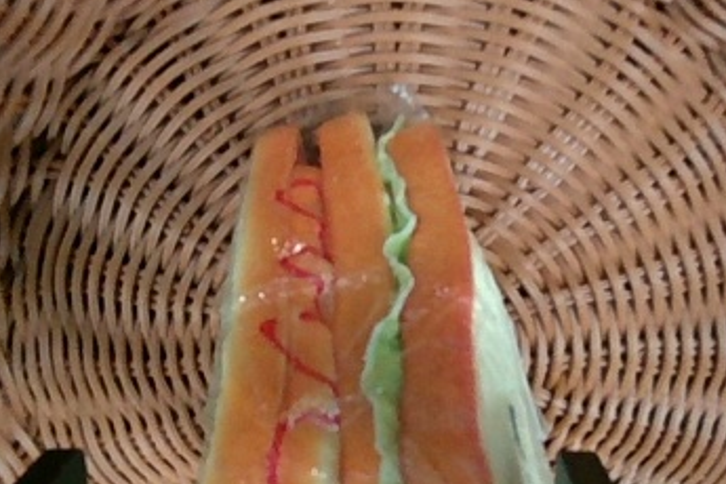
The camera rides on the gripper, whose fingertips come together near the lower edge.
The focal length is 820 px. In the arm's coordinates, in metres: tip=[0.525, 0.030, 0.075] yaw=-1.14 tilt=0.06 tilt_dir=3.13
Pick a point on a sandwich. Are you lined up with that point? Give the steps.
Sandwich: at (352, 409)
Where the gripper would land: (328, 468)
Error right in the image ~ 0.007 m
Error up in the image ~ 0.027 m
Image right, in the arm's axes = (cos(yaw), sin(yaw)) = (cos(-1.14), sin(-1.14)) = (0.418, -0.909)
Image up, in the arm's axes = (-sin(yaw), cos(yaw)) = (0.909, 0.418)
Move = error right * image right + error up * image up = 0.007 * (0.418, -0.909) + 0.027 * (0.909, 0.418) = (0.027, 0.005) m
Target = tip + move = (0.525, 0.030) + (0.027, 0.005) = (0.552, 0.035) m
Distance to move = sqrt(0.027**2 + 0.005**2) = 0.027 m
Lined up (within 0.02 m)? 0.027 >= 0.02, so no
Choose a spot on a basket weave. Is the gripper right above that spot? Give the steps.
Basket weave: at (720, 219)
Where the gripper would land: (328, 468)
Error right in the image ~ 0.100 m
Error up in the image ~ 0.035 m
Image right, in the arm's axes = (cos(yaw), sin(yaw)) = (cos(-1.14), sin(-1.14)) = (0.418, -0.909)
Image up, in the arm's axes = (-sin(yaw), cos(yaw)) = (0.909, 0.418)
Move = error right * image right + error up * image up = 0.100 * (0.418, -0.909) + 0.035 * (0.909, 0.418) = (0.074, -0.076) m
Target = tip + move = (0.525, 0.030) + (0.074, -0.076) = (0.599, -0.046) m
Distance to move = sqrt(0.074**2 + (-0.076)**2) = 0.106 m
Lined up (within 0.02 m)? 0.106 >= 0.02, so no
